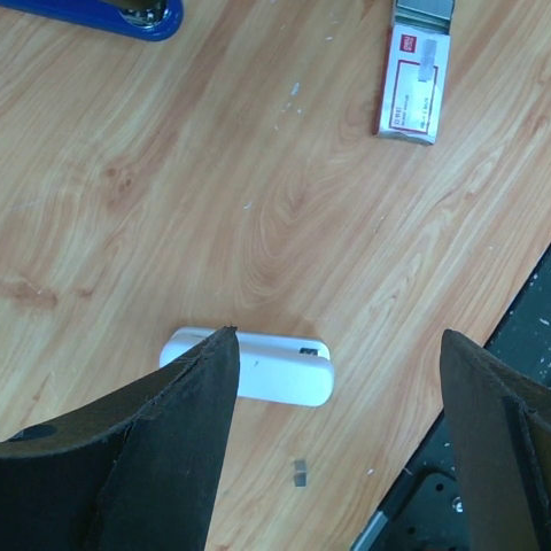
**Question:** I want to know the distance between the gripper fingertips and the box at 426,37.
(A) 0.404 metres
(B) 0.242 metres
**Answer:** (B)

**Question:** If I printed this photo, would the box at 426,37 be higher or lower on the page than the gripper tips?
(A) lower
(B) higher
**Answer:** (B)

